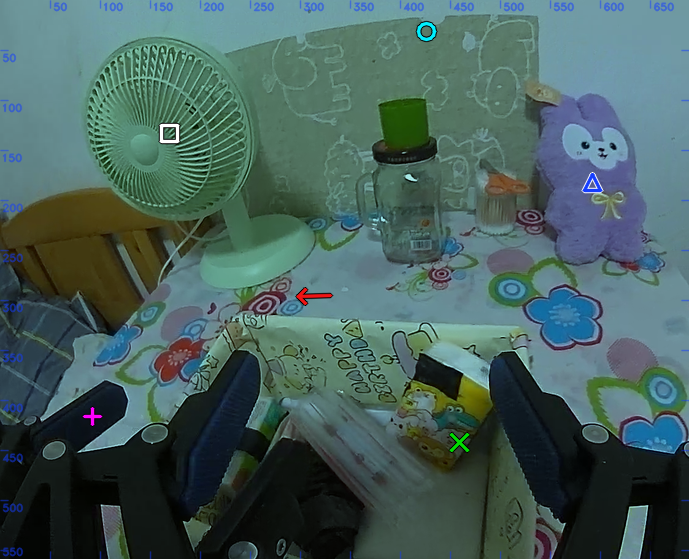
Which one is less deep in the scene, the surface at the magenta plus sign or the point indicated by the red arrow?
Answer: the surface at the magenta plus sign
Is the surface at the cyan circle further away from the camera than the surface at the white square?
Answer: yes
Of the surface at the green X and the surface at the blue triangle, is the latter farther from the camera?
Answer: yes
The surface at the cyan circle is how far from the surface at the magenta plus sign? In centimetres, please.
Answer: about 50.9 centimetres
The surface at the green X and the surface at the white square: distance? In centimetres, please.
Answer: about 35.2 centimetres
